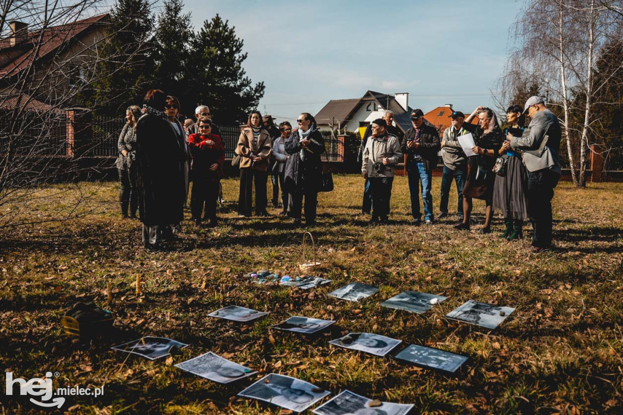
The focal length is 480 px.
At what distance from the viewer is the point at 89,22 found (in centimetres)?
427

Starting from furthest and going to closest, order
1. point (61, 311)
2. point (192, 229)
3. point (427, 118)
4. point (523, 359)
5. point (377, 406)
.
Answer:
point (427, 118)
point (192, 229)
point (61, 311)
point (523, 359)
point (377, 406)

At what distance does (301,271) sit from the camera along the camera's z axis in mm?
5461

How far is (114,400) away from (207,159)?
5698 millimetres

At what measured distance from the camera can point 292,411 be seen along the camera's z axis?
8.29ft

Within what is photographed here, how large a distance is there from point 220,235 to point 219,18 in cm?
2124

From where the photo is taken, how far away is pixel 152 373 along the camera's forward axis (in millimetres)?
2947

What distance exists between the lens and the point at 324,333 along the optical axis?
364cm

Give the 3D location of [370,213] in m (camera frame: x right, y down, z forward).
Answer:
(1.23, 0.13, 10.02)

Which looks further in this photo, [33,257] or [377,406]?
[33,257]

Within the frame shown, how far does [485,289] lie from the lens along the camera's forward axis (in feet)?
15.6

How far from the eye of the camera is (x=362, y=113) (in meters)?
56.6

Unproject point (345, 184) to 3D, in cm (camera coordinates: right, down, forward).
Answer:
(128, -85, 1802)

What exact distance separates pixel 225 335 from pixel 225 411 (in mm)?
1031

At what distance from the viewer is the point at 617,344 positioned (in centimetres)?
334

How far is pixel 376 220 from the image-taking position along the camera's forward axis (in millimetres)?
8742

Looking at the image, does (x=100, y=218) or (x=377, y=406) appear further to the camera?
(x=100, y=218)

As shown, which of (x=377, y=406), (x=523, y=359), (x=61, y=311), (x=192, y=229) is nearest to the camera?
(x=377, y=406)

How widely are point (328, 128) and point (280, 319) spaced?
5666 centimetres

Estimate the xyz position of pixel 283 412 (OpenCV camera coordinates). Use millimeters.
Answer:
(-145, 1073, 2523)

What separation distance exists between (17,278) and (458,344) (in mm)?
4284

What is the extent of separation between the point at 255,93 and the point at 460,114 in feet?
62.9
